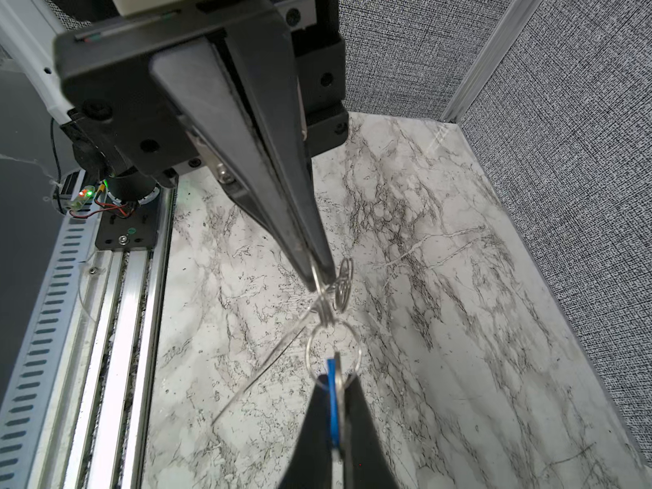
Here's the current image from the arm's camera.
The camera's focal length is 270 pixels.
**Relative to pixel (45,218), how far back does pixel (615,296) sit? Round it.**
About 7 cm.

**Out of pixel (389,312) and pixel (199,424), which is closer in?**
Pixel (199,424).

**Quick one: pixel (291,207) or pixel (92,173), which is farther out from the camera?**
Pixel (92,173).

